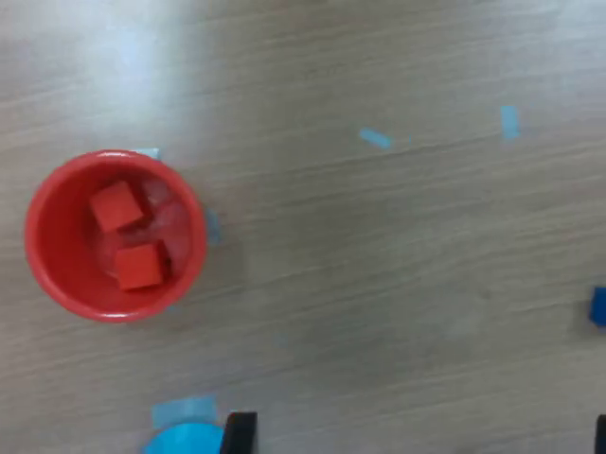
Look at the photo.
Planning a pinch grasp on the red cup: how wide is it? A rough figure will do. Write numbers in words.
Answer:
nine centimetres
